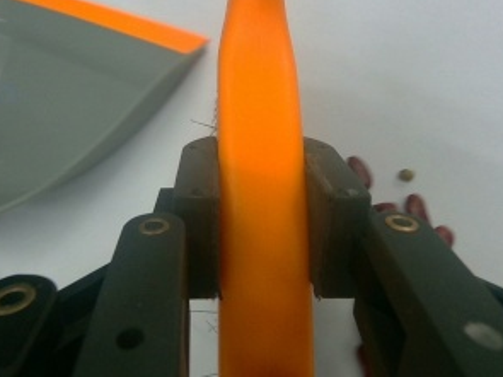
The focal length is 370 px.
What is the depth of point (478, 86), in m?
0.154
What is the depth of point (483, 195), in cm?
14.1
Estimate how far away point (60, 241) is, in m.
0.190
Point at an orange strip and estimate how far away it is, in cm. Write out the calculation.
Location: (265, 306)
Edges: (221, 173), (302, 171)
Size in the image = √((302 - 221)² + (173 - 171)²) = 81 px
Real size ≈ 1.8 cm
Depth = focal length · real size / size in the image = 370 · 1.8 / 81 = 8.2 cm
